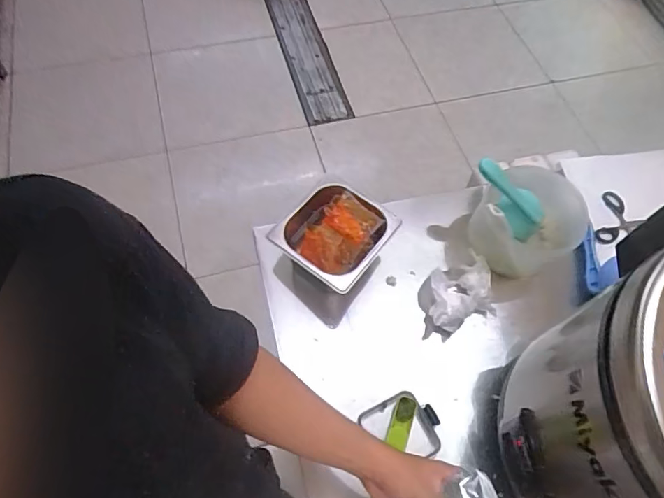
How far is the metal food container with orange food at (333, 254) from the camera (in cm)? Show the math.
Opposite edges: (364, 194), (298, 298)
Physical span ~ 21.1 cm
Span in the image = sqrt((364 - 298)**2 + (298 - 194)**2) = 123 px
Focal length ~ 480 px
Distance from the camera = focal length * physical span / span in the image = 480 * 21.1 / 123 = 82.3 cm
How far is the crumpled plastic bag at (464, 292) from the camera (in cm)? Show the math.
Opposite edges: (473, 252), (449, 333)
Physical span ~ 14.5 cm
Span in the image = sqrt((473 - 449)**2 + (333 - 252)**2) = 84 px
Distance from the camera = focal length * physical span / span in the image = 480 * 14.5 / 84 = 82.9 cm
